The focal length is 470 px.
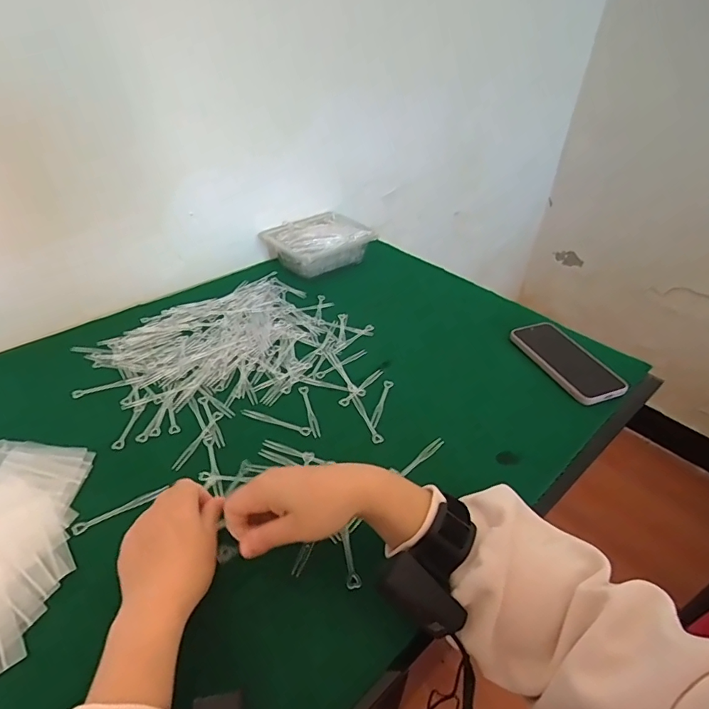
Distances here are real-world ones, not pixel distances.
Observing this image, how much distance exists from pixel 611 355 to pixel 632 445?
1.03 m

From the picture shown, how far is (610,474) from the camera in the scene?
4.569ft

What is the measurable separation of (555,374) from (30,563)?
59.9cm

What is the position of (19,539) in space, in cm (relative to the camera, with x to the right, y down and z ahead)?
(-28.6, 15.8, 40.3)

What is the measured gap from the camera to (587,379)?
2.025 ft

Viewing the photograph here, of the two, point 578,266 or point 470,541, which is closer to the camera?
point 470,541

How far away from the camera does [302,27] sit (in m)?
0.74

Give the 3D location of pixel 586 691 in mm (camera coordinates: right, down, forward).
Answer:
(150, 219, 306)

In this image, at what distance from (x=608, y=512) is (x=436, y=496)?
1193mm

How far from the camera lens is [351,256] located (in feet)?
2.73

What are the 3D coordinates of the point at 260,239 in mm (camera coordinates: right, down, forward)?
(-164, -202, 828)

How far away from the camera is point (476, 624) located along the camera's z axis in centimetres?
35.8

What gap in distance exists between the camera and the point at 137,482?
0.47 metres

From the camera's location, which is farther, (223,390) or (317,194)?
(317,194)

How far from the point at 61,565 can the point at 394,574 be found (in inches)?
11.11

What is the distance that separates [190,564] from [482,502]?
0.24 metres

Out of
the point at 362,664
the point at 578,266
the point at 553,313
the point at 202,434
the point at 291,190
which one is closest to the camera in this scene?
the point at 362,664

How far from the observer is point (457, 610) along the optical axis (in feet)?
1.15

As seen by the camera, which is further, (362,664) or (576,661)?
(362,664)

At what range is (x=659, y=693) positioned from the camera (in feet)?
0.95

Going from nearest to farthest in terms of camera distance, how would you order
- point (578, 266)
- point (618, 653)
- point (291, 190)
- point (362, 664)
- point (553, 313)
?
point (618, 653) < point (362, 664) < point (291, 190) < point (578, 266) < point (553, 313)

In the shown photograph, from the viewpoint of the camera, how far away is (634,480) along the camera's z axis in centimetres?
137.3

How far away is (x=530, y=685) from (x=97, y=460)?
1.454 feet
